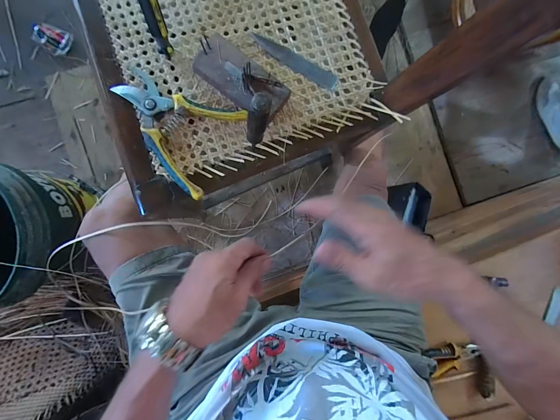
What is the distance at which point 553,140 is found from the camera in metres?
0.830

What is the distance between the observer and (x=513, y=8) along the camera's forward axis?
201 mm

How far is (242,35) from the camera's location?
14.77 inches

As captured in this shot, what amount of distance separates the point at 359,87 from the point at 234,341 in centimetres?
42.5

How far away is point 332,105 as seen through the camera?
1.259 ft

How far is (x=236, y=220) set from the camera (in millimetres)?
793

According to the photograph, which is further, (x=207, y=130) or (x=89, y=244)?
(x=89, y=244)

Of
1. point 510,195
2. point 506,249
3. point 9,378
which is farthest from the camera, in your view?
point 510,195

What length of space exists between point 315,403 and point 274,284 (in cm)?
43.6

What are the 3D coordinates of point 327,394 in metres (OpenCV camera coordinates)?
(0.045, 0.177, 0.249)

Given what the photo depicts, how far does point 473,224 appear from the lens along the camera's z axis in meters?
0.675

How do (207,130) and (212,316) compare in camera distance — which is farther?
(207,130)

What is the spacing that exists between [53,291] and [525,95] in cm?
159.2

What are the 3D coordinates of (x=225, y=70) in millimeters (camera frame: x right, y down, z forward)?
(-73, -186, 345)

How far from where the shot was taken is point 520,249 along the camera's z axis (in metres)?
0.545

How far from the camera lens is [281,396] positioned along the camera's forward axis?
259 mm

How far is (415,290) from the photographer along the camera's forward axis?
24.9cm

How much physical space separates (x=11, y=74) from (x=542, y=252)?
4.797 ft

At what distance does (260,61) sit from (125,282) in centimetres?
38.9

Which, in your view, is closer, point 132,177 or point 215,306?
point 215,306

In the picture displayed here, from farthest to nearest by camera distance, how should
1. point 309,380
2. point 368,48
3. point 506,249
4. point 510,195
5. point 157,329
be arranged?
1. point 510,195
2. point 506,249
3. point 368,48
4. point 309,380
5. point 157,329

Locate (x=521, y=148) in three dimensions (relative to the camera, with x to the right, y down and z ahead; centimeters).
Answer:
(78.5, -19.9, 84.2)

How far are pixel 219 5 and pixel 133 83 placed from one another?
16.6 centimetres
